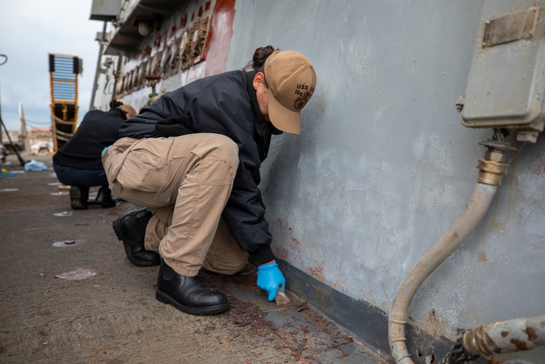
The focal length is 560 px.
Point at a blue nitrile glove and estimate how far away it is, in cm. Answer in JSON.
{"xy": [270, 279], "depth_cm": 180.8}
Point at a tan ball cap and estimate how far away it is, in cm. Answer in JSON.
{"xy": [288, 88], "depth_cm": 172.9}
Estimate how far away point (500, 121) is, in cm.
120.8
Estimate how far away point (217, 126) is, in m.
1.778
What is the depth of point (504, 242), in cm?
129.8
